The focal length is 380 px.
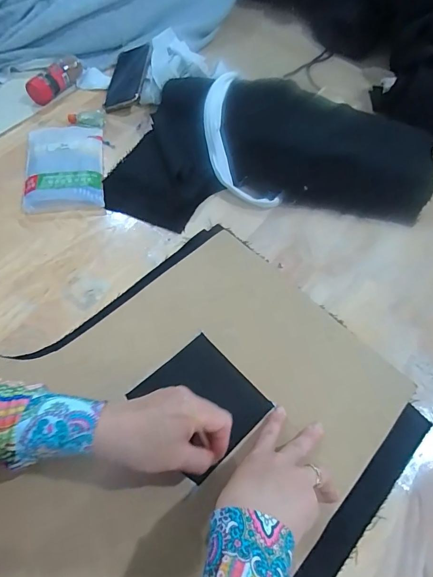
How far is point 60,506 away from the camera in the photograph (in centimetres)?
34.2

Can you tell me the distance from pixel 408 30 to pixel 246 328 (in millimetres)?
668

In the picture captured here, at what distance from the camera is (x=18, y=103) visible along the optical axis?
667 mm

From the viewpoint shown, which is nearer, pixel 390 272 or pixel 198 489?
pixel 198 489

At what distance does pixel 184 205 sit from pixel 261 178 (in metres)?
0.122

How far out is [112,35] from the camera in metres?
0.739

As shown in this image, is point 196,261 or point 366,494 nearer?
point 366,494

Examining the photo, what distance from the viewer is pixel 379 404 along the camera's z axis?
40.8 centimetres

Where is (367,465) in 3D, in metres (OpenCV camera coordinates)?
(0.152, 0.178, 0.382)

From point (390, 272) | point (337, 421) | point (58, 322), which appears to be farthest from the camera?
point (390, 272)

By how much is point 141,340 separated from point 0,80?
622 mm

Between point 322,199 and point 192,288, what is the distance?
0.241m

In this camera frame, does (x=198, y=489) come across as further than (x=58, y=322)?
No

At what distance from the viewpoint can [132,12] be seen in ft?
2.432

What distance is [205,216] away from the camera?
0.547m

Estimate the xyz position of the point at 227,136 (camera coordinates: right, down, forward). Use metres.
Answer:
(0.016, -0.227, 0.566)

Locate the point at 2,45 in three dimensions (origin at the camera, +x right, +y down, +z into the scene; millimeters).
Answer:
(-396, -450, 696)

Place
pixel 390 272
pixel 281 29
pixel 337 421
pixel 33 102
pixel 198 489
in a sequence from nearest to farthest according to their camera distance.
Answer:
pixel 198 489 → pixel 337 421 → pixel 390 272 → pixel 33 102 → pixel 281 29

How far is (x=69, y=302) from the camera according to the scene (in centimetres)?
47.0

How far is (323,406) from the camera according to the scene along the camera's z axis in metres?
0.407

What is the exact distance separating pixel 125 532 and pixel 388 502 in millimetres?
253

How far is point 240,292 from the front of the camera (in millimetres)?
476

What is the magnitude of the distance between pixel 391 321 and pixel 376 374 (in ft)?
0.286
